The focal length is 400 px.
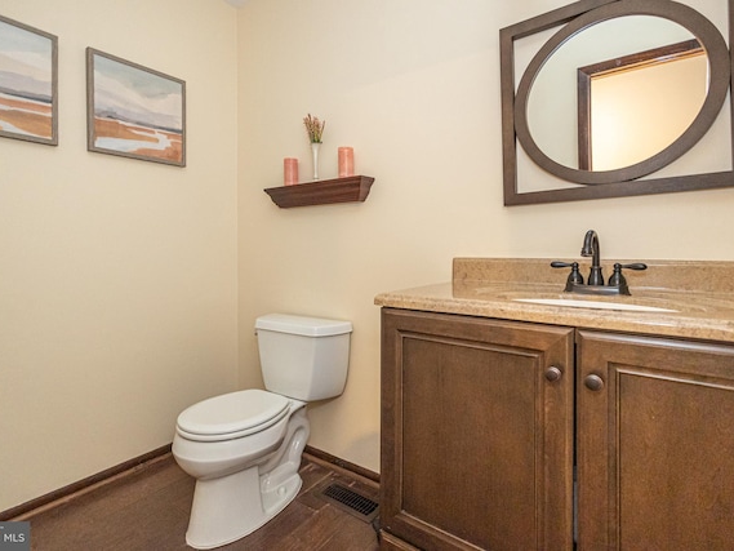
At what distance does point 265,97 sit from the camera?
2182mm

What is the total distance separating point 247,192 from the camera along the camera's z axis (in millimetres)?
2289

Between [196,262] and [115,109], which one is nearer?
[115,109]

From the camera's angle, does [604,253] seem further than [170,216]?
No

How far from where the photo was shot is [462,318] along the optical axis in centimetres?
103

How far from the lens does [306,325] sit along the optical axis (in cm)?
175

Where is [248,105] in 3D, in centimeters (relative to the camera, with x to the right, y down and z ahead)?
(-69, -98, 227)

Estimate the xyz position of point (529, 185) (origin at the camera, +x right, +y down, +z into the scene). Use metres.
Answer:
(0.56, -0.31, 1.40)

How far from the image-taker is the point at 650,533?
813mm

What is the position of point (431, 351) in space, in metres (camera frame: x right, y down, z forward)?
(0.17, 0.21, 1.09)

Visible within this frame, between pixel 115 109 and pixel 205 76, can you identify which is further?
pixel 205 76

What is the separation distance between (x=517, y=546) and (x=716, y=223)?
3.32ft

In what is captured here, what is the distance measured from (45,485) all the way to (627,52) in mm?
2628

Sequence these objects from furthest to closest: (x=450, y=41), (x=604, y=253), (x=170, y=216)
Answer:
(x=170, y=216), (x=450, y=41), (x=604, y=253)

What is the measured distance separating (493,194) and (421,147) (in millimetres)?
362

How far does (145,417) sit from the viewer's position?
6.30 feet

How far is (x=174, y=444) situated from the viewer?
1407mm

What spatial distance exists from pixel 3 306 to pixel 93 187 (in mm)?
593

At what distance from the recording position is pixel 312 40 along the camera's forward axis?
1.97m

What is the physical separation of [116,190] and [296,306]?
3.29 feet

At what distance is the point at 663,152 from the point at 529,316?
70cm

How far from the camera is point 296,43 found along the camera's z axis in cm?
204

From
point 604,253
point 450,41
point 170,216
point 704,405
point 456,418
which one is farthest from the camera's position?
point 170,216
